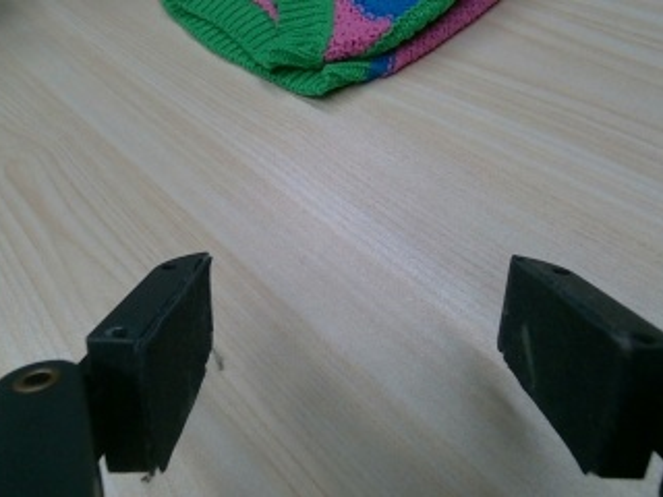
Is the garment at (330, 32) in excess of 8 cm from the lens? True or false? True.
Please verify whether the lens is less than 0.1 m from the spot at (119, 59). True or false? False.
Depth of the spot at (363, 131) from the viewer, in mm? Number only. 166
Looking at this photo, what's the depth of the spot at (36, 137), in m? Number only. 0.191
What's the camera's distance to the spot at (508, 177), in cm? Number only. 14.7
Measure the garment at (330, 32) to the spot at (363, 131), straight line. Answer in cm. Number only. 4.4
